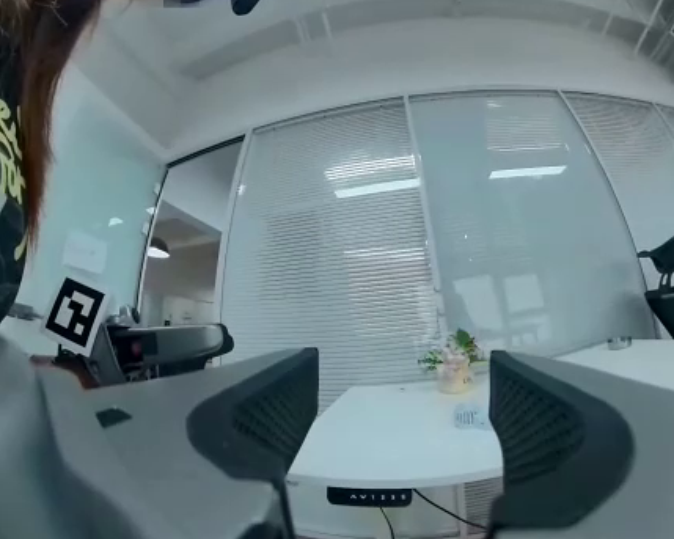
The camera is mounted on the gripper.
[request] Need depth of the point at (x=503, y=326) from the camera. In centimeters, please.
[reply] roughly 79.6 cm
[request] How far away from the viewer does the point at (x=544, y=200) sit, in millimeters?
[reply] roughly 813 mm
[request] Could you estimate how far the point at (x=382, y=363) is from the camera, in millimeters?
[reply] roughly 937 mm
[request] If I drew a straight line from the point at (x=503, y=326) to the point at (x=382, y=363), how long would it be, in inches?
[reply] roughly 20.4 in
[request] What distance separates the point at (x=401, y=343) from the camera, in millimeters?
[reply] roughly 931 mm
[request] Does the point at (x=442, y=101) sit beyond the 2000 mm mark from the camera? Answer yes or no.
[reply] no
